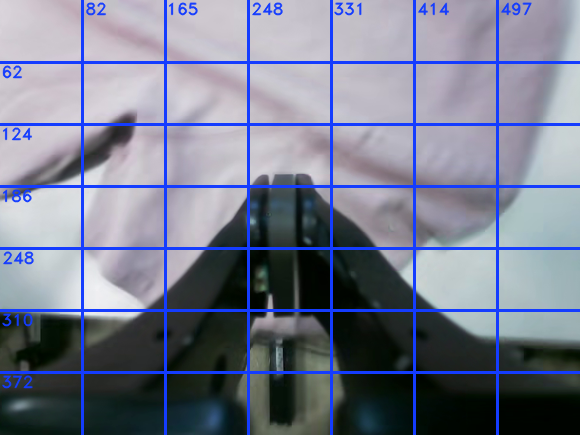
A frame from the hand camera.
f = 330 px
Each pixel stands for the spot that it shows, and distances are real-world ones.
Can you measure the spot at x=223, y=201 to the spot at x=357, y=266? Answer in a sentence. Going straight from the spot at x=223, y=201 to the spot at x=357, y=266 covers 15.7 centimetres.
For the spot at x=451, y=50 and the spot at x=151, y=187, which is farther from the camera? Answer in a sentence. Of the pair the spot at x=451, y=50 and the spot at x=151, y=187, the one farther out is the spot at x=151, y=187.
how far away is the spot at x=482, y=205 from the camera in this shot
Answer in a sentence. In this image, the depth of the spot at x=482, y=205 is roughly 16.4 centimetres.
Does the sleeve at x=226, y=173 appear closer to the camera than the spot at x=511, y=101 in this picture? no
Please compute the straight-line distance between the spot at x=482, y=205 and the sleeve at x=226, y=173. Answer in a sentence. The vector from the spot at x=482, y=205 to the sleeve at x=226, y=173 has a length of 15.5 centimetres.
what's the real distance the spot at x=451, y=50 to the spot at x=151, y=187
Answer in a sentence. The 3D distance between the spot at x=451, y=50 and the spot at x=151, y=187 comes to 20.6 centimetres.
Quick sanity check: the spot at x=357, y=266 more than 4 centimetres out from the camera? yes
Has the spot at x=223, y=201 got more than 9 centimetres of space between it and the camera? yes
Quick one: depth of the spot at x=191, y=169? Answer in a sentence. From the viewpoint of this photo, the spot at x=191, y=169 is 23.3 centimetres away.
